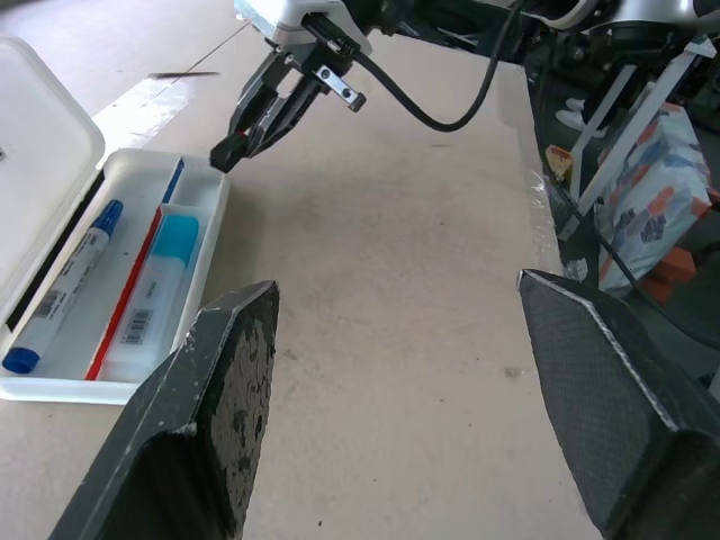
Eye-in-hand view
Q1. Depth of the blue cap @ (108, 217) minus depth of pixel (16, 464)? Answer in a sentence.
A1. The distance from the camera to the blue cap @ (108, 217) exceeds that to pixel (16, 464) by 100 mm.

Q2. Distance of the blue block @ (158, 288) from camera < 200 mm?
A2. no

Q3. How far would I have to move to get from the blue cap @ (108, 217) to the thin red stick @ (122, 305) in a straight line? Answer in a sentence.
A3. The estimated distance from the thin red stick @ (122, 305) to the blue cap @ (108, 217) is 78 mm.

